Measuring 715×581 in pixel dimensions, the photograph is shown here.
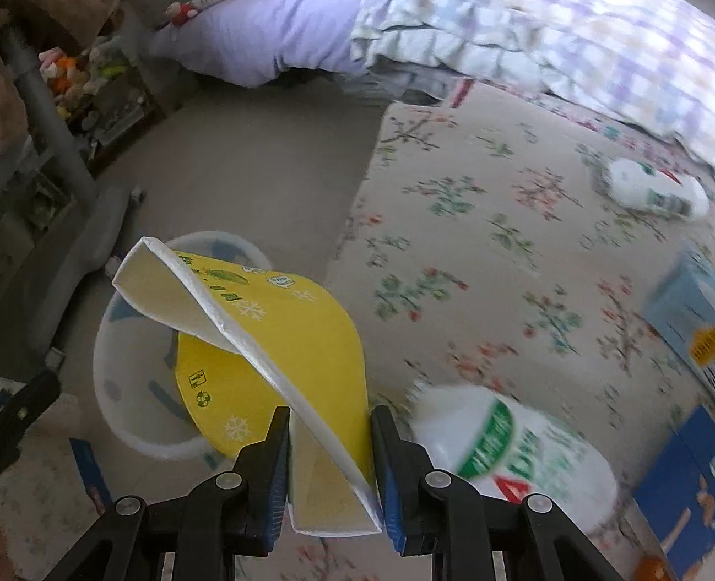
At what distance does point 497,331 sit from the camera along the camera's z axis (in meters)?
0.173

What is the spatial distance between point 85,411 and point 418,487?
32.41 inches

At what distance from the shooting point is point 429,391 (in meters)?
0.144

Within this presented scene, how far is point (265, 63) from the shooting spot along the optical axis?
0.703 m

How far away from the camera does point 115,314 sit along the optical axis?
0.249m

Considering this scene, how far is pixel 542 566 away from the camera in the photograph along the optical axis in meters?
0.041

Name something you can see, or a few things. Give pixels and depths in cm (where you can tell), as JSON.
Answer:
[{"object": "light blue box", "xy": [706, 340]}, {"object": "dark blue box", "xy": [689, 483]}, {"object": "white bottle", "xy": [656, 194]}, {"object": "floral-cloth table", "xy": [497, 252], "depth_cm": 19.7}]

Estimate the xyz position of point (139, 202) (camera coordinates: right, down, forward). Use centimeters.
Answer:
(-65.0, -28.8, 85.4)

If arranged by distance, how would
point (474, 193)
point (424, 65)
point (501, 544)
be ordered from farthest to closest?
1. point (424, 65)
2. point (474, 193)
3. point (501, 544)

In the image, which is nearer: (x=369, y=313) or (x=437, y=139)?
(x=369, y=313)

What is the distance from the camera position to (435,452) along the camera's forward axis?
12.9cm

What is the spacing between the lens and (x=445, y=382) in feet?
0.541

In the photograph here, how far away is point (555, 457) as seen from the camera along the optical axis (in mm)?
116

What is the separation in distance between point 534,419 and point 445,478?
0.081m

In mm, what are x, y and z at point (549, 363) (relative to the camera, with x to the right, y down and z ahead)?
(104, 36, 159)

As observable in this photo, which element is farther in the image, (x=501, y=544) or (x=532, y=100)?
(x=532, y=100)

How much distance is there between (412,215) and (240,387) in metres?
0.156

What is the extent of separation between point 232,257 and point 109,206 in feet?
2.559
